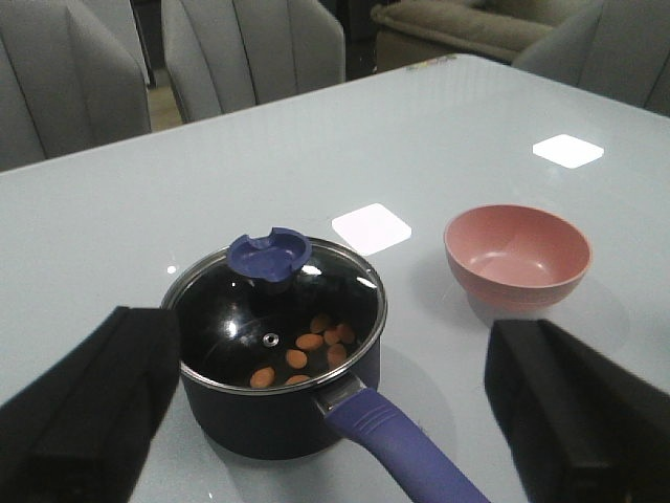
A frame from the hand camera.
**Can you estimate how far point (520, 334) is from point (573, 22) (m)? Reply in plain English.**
Straight-line distance, point (573, 22) to point (520, 334): 1.091 m.

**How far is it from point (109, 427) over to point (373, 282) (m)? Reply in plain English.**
Taking depth into account, point (109, 427) and point (373, 282) are 0.337 m apart.

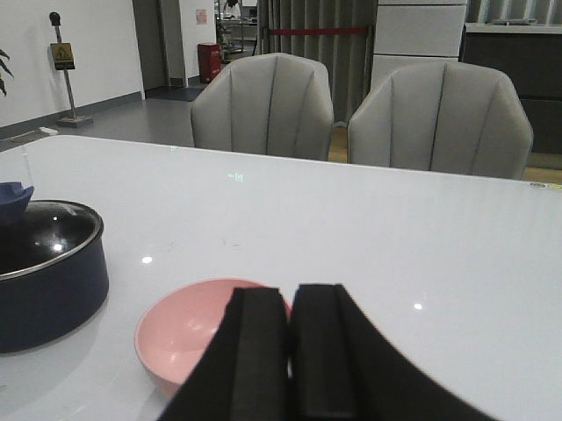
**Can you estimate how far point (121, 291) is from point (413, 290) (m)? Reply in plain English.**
Straight-line distance, point (413, 290) to point (121, 291): 0.340 m.

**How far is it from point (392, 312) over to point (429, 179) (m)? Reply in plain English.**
Taking depth into account, point (392, 312) and point (429, 179) are 0.429 m apart.

